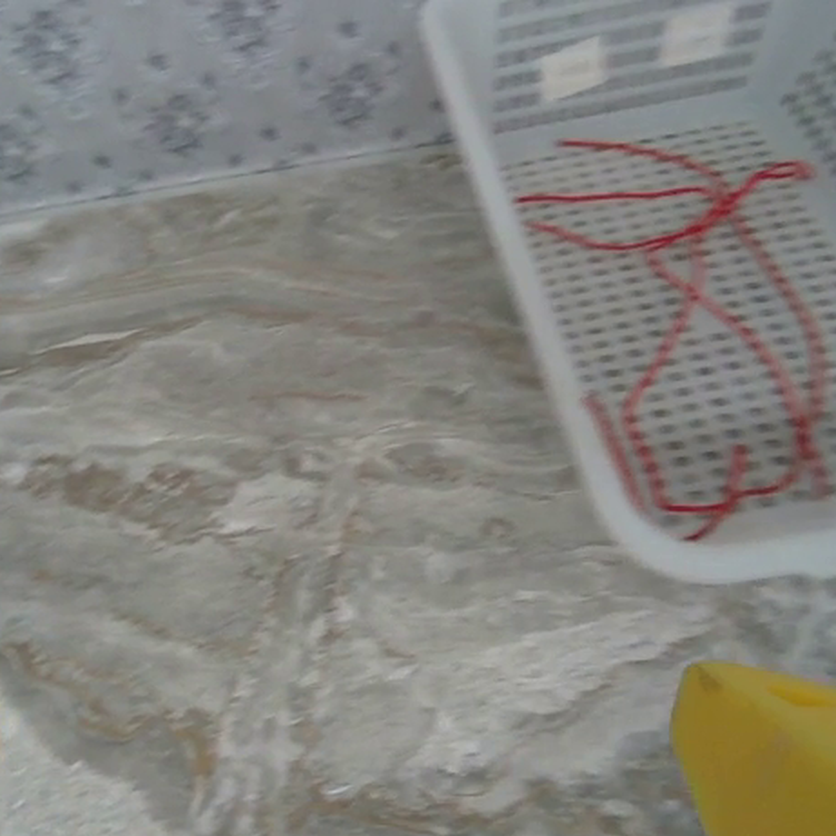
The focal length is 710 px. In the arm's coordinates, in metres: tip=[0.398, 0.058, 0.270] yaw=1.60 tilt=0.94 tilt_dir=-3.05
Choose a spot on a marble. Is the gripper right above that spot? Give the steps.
Marble: pixel (202, 470)
Spot straight below the gripper: (387, 784)
Gap right in the image ≈ -0.091 m
Gap up in the image ≈ 0.158 m
Image right, in the arm's axes = (cos(yaw), sin(yaw)) = (cos(1.60), sin(1.60)) = (-0.029, 1.000)
Image up, in the arm's axes = (-sin(yaw), cos(yaw)) = (-1.000, -0.029)
Move = gap right * image right + gap up * image up = -0.091 * (-0.029, 1.000) + 0.158 * (-1.000, -0.029) = (-0.155, -0.096) m
Goal = tip + move = (0.398, 0.058) + (-0.155, -0.096) = (0.243, -0.038) m
Length of the move = sqrt((-0.155)^2 + (-0.096)^2) = 0.182 m
Lined up (within 0.02 m)? 0.182 >= 0.02, so no
